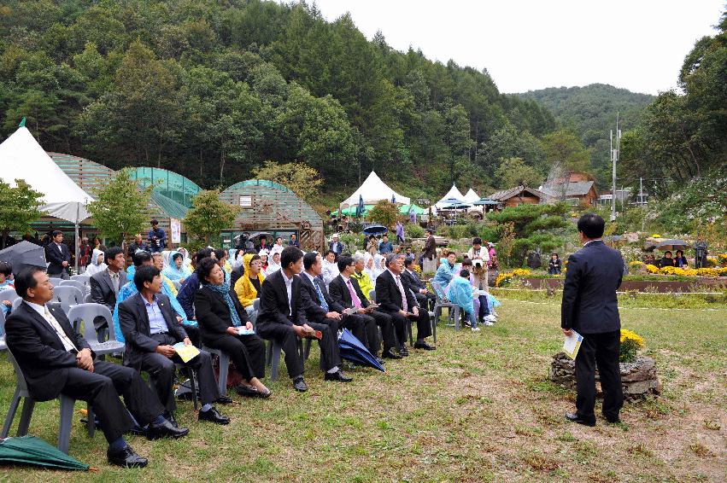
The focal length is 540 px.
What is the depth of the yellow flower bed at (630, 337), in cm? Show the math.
Opposite edges: (620, 335), (643, 341)
Real size: about 23.8 cm
Size in pixels = sqrt((643 - 620)^2 + (341 - 335)^2) = 24 px
Depth = focal length * real size / size in pixels = 540 * 23.8 / 24 = 535.5 cm
